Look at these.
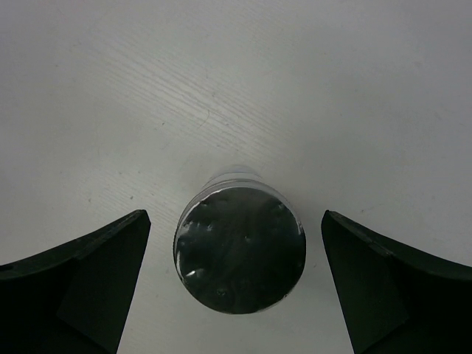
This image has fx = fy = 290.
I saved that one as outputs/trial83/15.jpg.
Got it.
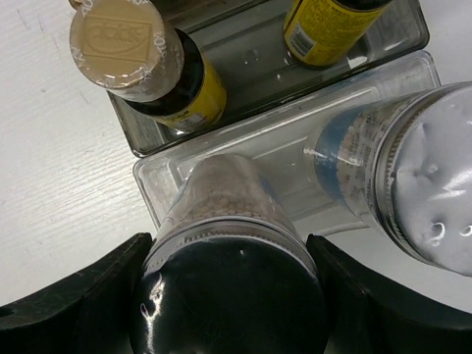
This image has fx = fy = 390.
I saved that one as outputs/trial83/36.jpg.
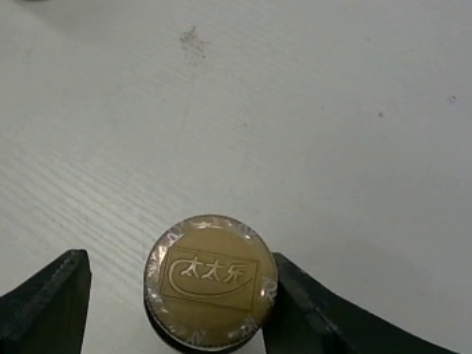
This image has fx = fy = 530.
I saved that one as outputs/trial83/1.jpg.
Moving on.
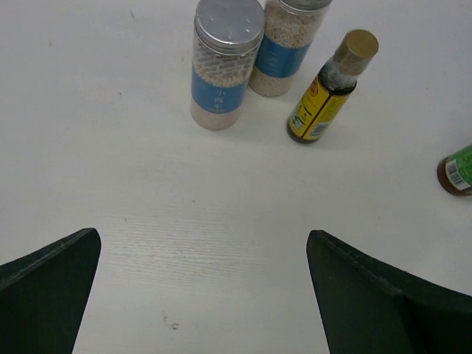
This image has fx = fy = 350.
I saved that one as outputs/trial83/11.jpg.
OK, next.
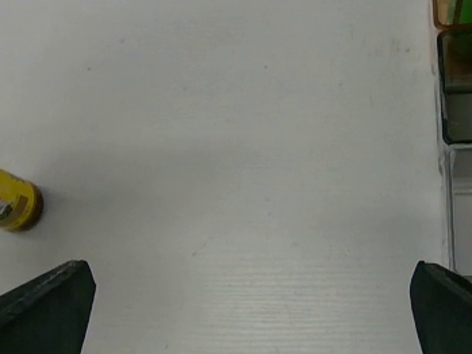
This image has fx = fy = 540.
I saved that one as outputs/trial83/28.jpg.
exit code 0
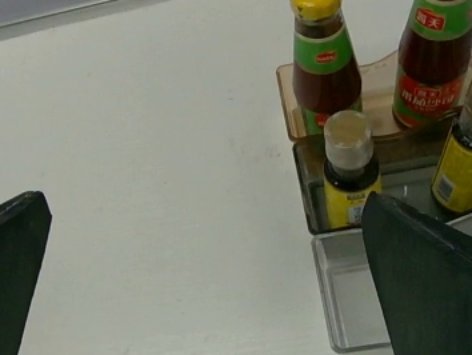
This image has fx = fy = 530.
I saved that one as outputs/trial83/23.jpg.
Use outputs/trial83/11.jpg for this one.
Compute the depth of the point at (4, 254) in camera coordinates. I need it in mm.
328
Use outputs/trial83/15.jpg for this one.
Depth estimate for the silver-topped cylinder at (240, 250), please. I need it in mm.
119
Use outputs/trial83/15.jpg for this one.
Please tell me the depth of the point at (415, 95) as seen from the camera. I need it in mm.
261
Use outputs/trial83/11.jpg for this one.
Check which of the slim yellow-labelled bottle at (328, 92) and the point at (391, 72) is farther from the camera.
point at (391, 72)
